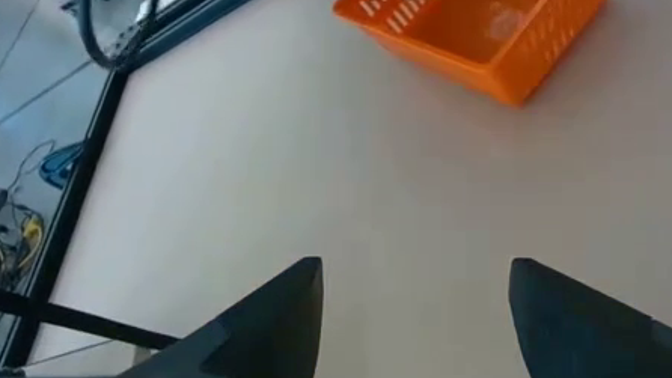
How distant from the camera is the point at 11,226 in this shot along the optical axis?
117.93 inches

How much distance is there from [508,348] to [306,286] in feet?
0.537

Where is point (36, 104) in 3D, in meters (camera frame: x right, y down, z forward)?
(-2.164, -0.612, 3.697)

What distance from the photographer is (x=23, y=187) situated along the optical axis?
3153 mm

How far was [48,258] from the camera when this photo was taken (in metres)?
0.531

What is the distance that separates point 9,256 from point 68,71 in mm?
1454

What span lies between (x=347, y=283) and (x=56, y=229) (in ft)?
1.317

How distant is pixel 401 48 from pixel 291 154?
11.8cm

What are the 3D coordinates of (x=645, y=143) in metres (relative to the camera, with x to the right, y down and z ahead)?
(0.147, -0.022, 0.220)

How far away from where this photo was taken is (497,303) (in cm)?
23.0

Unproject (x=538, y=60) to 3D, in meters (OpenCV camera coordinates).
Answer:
(0.111, -0.070, 0.259)

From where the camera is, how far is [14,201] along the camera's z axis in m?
3.153

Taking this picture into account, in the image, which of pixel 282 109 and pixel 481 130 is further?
pixel 282 109

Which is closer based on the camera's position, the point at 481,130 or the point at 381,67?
the point at 481,130

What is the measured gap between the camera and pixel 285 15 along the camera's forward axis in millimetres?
486

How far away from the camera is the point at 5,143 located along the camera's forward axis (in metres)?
3.597

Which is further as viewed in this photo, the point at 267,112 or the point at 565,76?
the point at 267,112

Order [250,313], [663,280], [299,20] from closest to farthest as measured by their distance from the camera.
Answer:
[250,313] → [663,280] → [299,20]

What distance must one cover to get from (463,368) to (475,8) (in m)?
0.239

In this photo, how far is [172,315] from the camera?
382 mm

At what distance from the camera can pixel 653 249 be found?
0.199 metres

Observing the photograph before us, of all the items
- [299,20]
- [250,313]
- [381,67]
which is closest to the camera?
[250,313]

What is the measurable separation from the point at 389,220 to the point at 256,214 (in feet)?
0.399
